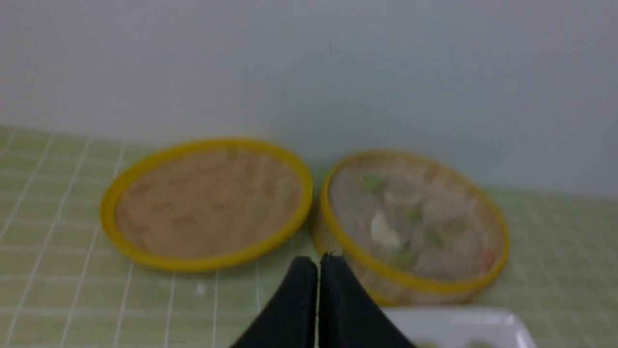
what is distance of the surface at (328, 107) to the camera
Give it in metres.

Approximately 0.62 metres.

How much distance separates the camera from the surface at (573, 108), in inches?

The camera is 26 inches from the surface at (573, 108).

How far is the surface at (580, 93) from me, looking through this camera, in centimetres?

Depth: 64 centimetres.

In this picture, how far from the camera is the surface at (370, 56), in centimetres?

57 centimetres, roughly.

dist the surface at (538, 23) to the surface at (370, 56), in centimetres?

About 21 centimetres apart.

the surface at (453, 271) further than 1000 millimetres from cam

no

